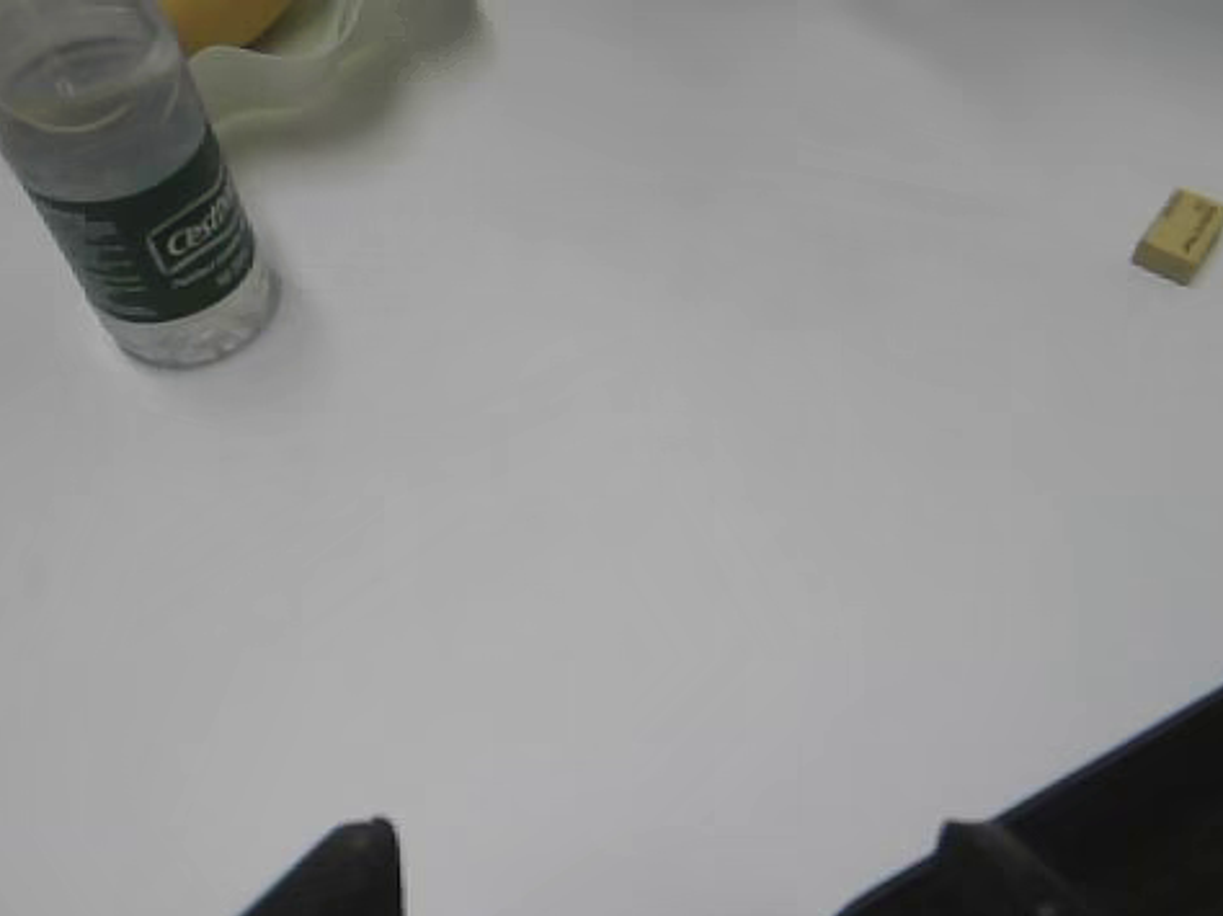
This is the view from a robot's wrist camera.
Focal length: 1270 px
[INFO] the small yellow eraser block est. width: 0.022 meters.
[INFO] distance camera to the small yellow eraser block: 0.438 meters.
[INFO] the small yellow eraser block longest dimension: 0.032 meters.
